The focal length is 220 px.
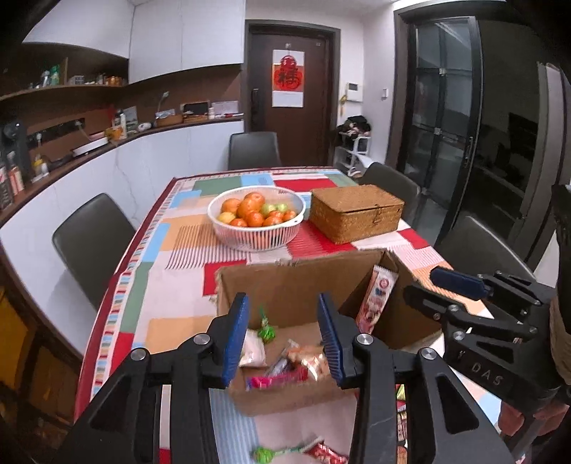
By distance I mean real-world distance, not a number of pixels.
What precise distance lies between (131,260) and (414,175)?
194.0cm

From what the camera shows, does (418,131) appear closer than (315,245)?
No

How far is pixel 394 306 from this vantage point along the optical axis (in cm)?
27.0

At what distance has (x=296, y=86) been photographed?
1.855m

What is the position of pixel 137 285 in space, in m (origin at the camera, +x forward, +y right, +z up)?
(0.395, -0.316, -0.091)

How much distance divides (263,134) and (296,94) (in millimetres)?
870

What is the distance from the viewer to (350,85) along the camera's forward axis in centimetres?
175.0

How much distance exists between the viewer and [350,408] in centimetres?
22.7

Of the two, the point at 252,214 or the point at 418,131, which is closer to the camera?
the point at 252,214

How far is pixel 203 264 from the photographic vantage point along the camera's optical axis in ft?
1.538

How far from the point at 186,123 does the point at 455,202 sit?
2.143 metres

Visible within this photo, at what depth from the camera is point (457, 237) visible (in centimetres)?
52.8

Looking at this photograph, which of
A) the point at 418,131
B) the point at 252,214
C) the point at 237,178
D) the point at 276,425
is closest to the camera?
the point at 276,425

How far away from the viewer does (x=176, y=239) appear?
0.546m

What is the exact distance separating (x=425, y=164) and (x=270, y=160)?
1.223 m

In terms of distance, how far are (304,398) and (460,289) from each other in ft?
0.569

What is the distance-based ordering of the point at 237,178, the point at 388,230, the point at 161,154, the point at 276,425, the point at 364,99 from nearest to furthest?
the point at 276,425, the point at 388,230, the point at 237,178, the point at 161,154, the point at 364,99

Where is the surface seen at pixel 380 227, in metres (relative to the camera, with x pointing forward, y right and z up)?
(0.571, 0.273, 0.043)

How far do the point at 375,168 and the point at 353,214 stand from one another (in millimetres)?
530

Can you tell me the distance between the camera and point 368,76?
1619 mm

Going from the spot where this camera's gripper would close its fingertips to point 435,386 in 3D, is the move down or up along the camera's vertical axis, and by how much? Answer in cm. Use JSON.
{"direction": "down", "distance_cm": 1.7}

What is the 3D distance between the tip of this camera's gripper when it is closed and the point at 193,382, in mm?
78

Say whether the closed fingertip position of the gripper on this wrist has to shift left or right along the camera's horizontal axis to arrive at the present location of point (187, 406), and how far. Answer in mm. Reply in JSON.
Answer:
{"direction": "left", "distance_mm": 29}

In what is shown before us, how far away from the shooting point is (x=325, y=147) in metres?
2.224

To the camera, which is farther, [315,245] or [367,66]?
[367,66]

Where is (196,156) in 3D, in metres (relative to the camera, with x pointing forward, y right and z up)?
(1.657, -0.737, 0.737)

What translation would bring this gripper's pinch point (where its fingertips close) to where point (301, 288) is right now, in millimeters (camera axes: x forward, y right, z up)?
(155, 25, -25)
